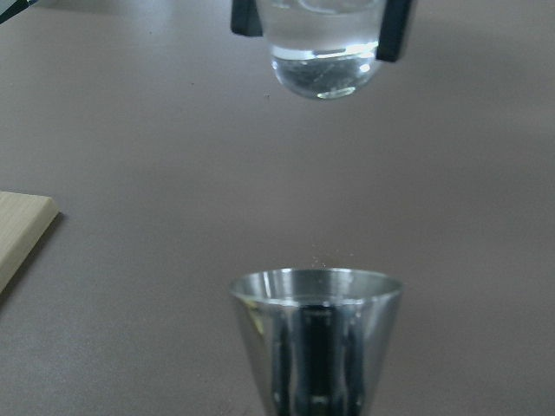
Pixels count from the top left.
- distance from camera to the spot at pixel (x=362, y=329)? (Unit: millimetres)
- I'd estimate 98 mm.
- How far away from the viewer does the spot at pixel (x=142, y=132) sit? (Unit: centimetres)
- About 41.6 cm.
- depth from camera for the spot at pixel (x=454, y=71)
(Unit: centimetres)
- Maybe 50.8 cm.
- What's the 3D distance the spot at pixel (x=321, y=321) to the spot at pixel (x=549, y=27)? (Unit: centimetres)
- It comes to 72.4 cm.
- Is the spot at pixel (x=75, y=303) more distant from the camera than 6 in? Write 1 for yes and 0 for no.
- 1
